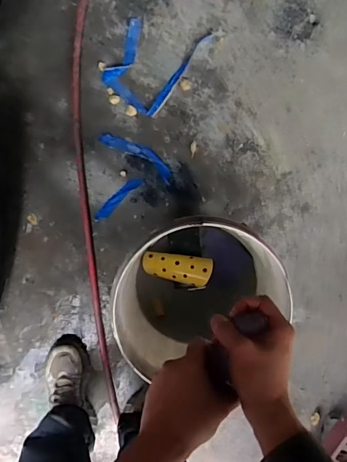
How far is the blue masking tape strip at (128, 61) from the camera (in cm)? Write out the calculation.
Opposite edges: (208, 32), (146, 116)
Real size ≈ 25.2 cm
Size in the image = sqrt((208 - 146)^2 + (116 - 32)^2) = 104 px
Focal length ≈ 400 px
Distance from the camera = focal length * real size / size in the image = 400 * 25.2 / 104 = 96.9 cm
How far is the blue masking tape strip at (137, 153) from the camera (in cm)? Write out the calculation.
Opposite edges: (102, 134), (173, 179)
Real size ≈ 20.5 cm
Size in the image = sqrt((173 - 102)^2 + (179 - 134)^2) = 84 px
Distance from the camera = focal length * real size / size in the image = 400 * 20.5 / 84 = 97.6 cm
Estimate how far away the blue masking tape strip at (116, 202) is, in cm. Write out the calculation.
Opposite edges: (96, 220), (138, 178)
Real size ≈ 14.7 cm
Size in the image = sqrt((138 - 96)^2 + (220 - 178)^2) = 59 px
Distance from the camera = focal length * real size / size in the image = 400 * 14.7 / 59 = 99.7 cm
